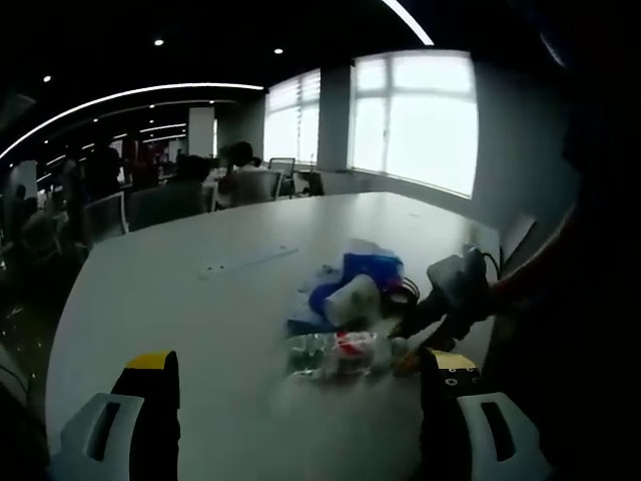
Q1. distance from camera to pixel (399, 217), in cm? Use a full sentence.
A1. Pixel (399, 217) appears at a camera distance of 85.7 centimeters.

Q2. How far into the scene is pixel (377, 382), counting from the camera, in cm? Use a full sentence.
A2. Measured from the camera, pixel (377, 382) is 24.7 centimeters away.

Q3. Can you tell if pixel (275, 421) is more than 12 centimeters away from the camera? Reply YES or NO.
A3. YES

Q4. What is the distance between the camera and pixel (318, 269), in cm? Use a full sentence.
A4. Pixel (318, 269) sits 50.0 centimeters from the camera.

